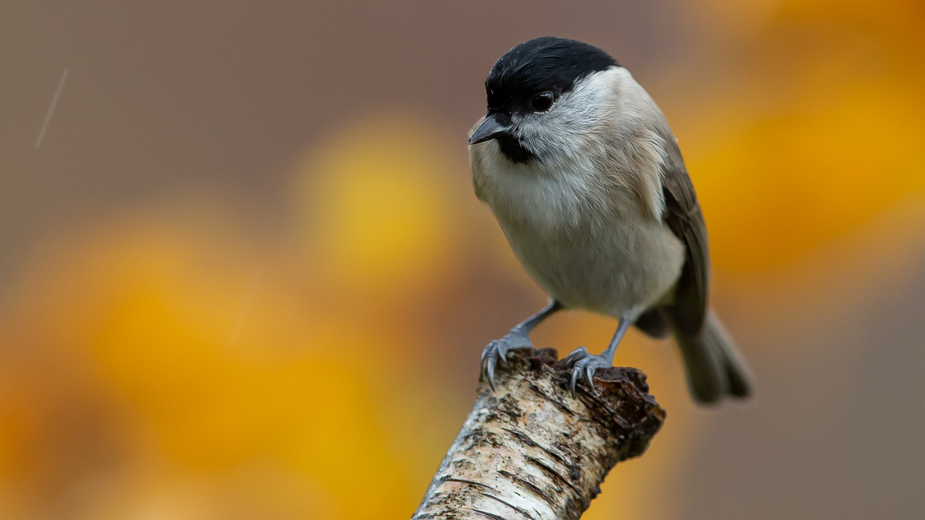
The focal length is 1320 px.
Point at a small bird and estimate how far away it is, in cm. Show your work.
Pixel: (597, 209)
Endpoints: (514, 48), (701, 401)
Apparent size = sqrt((701 - 514)**2 + (401 - 48)**2) = 399 px
Actual size ~ 8.9 cm
Distance from the camera = focal length * actual size / apparent size = 1320 * 8.9 / 399 = 29.4 cm
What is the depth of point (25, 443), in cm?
22.2
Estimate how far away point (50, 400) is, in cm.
22.4
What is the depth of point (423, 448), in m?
0.234
